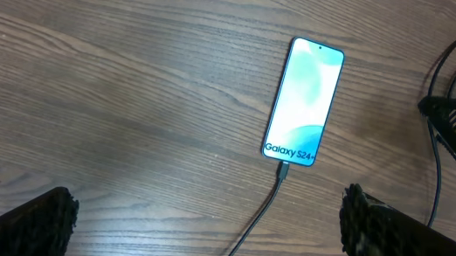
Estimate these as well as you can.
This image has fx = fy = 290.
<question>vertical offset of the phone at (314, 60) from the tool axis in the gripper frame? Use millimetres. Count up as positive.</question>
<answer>-38</answer>
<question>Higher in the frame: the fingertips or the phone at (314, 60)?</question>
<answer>the phone at (314, 60)</answer>
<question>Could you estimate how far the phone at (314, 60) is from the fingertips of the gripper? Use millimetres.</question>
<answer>310</answer>
